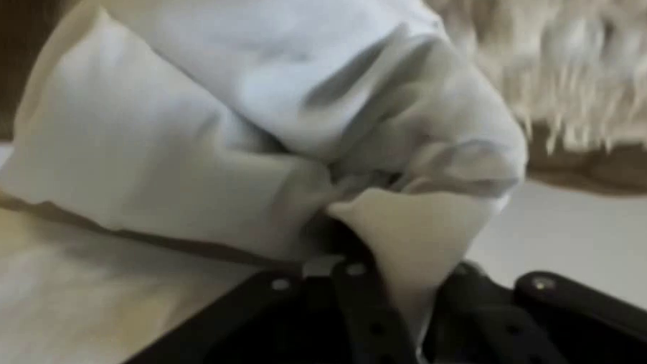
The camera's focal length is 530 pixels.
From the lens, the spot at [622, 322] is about 11 cm away.
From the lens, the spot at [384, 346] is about 9 cm away.
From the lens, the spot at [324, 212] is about 15 cm away.
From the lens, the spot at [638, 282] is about 60 cm away.
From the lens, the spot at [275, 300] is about 11 cm away.
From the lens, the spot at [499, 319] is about 10 cm away.
